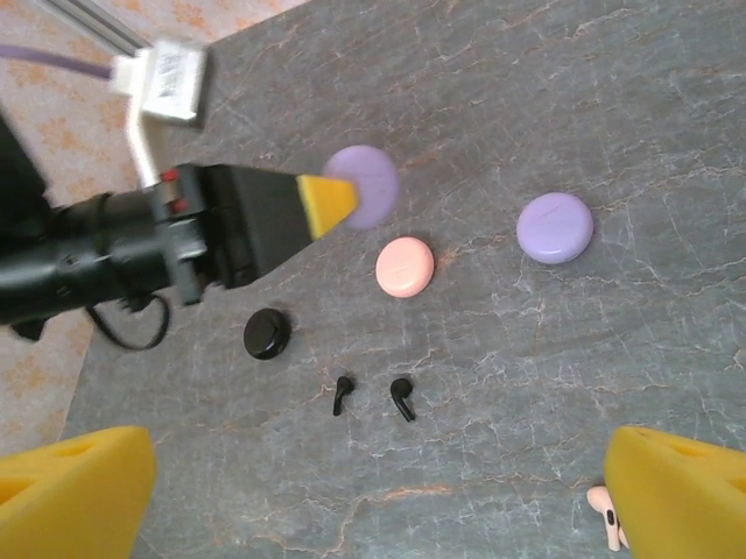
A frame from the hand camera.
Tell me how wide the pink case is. approx. 4.9 cm
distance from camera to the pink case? approx. 35.8 cm
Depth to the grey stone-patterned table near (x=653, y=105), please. approx. 30.7 cm
